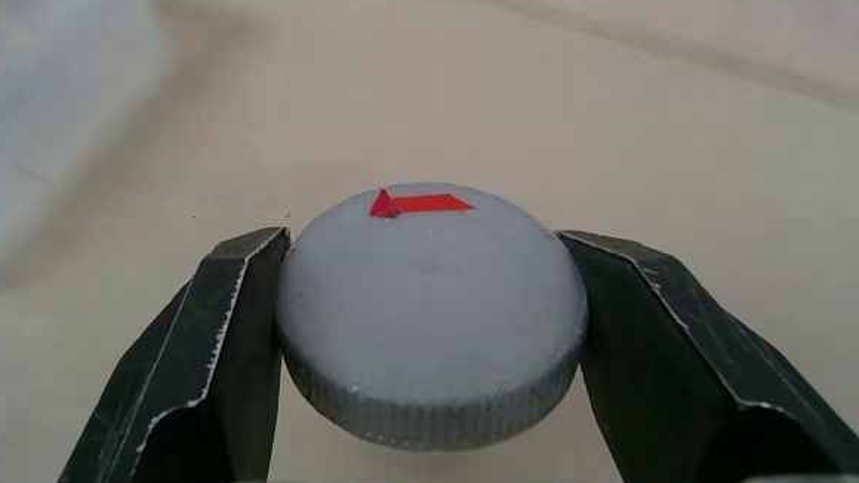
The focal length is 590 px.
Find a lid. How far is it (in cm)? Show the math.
Location: (430, 319)
Opposite edges: (277, 317), (587, 317)
Size in pixels = 587 − 277 = 310 px
Real size ≈ 4.4 cm
Depth = focal length × real size / size in pixels = 590 × 4.4 / 310 = 8.4 cm
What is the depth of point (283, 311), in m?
0.084
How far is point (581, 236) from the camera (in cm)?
9.3
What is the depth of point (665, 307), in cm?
6.7
